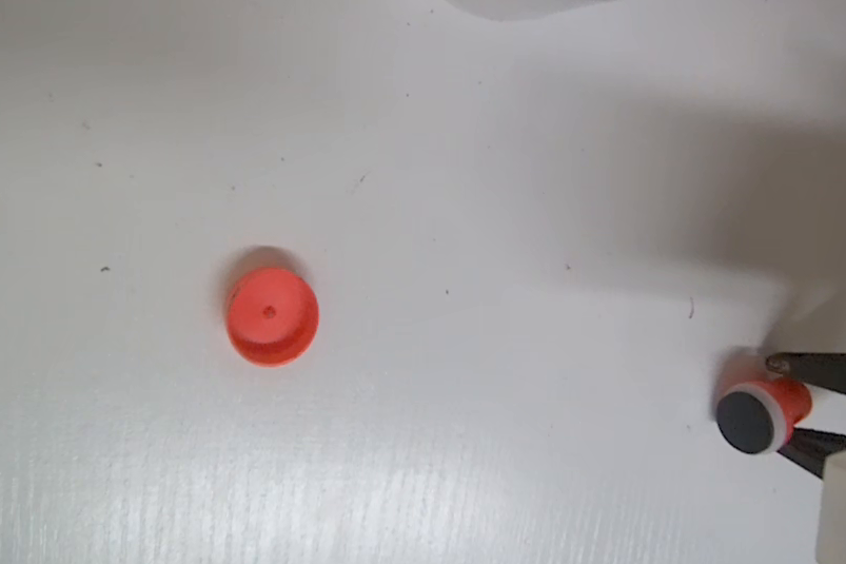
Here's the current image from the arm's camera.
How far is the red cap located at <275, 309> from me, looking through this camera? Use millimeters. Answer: 204 millimeters from the camera.
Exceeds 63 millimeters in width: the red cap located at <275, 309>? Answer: No
